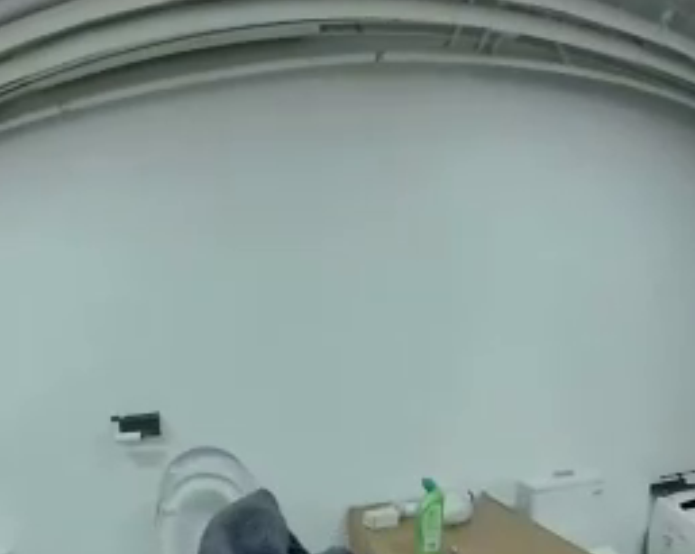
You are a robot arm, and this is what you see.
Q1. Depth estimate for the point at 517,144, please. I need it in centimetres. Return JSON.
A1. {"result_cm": 191.1}

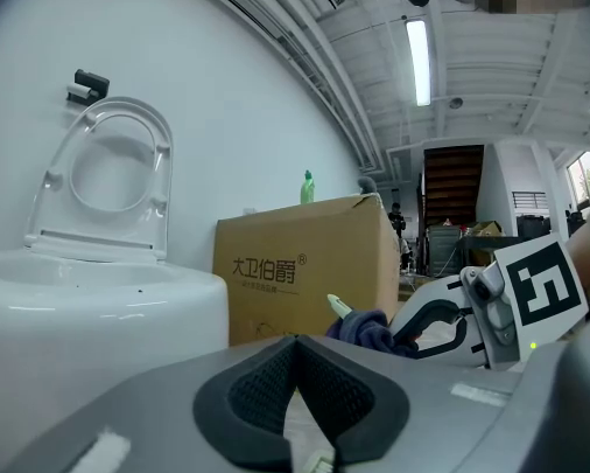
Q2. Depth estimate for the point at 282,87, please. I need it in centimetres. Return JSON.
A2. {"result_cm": 142.5}

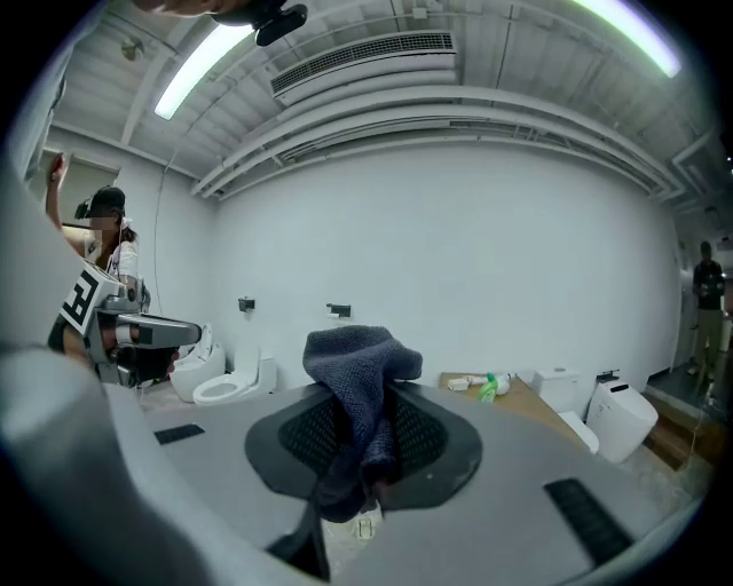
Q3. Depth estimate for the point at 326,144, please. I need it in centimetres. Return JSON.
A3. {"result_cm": 129.9}

